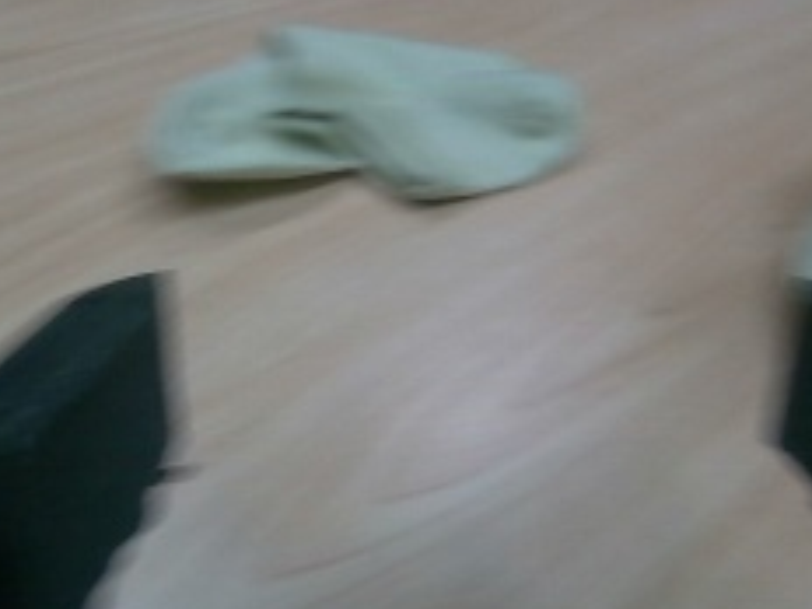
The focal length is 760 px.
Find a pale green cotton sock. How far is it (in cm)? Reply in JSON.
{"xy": [453, 124], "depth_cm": 24.9}
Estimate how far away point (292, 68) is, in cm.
25.5
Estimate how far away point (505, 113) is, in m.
0.249
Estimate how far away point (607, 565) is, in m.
0.153
